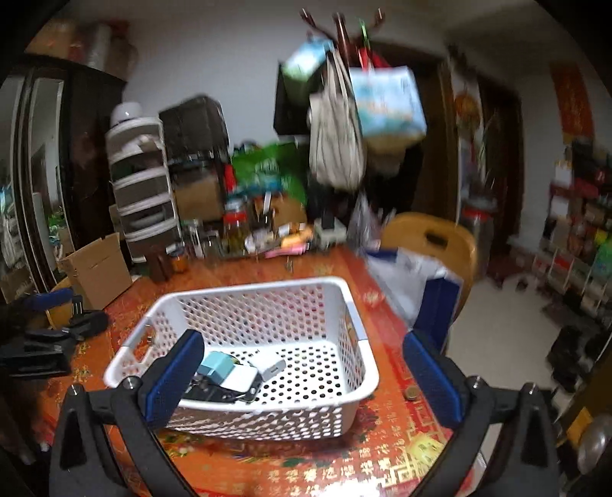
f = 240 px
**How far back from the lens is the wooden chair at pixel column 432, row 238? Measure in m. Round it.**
~0.70 m

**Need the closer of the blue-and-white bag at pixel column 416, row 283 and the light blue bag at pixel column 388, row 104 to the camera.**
The blue-and-white bag

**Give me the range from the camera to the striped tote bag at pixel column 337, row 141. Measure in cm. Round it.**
~84 cm

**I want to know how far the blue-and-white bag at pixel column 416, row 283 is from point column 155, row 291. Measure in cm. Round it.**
~79 cm

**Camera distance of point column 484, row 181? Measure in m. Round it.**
~1.62 m

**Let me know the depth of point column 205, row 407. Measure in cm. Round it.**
~17 cm

